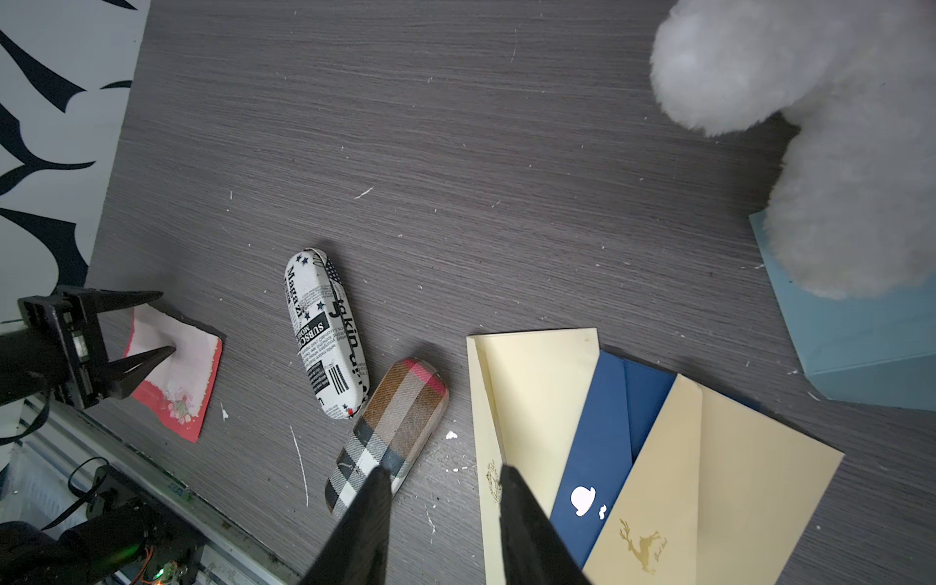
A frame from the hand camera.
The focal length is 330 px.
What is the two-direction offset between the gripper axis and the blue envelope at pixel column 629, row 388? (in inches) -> Right by 5.3 inches and down by 3.3 inches.
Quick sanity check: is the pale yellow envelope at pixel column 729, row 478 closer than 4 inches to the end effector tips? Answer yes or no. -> No.
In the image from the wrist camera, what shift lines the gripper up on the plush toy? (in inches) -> Right by 6.8 inches and up by 4.3 inches.
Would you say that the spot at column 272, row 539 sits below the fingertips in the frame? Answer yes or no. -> Yes.
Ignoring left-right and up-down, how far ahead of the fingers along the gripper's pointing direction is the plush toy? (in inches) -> Approx. 4.5 inches.
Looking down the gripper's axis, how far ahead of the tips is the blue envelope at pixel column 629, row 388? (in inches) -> Approx. 5.2 inches.
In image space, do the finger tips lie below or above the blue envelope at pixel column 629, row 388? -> Below.
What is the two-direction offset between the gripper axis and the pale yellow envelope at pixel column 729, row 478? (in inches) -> Right by 7.6 inches and down by 4.7 inches.
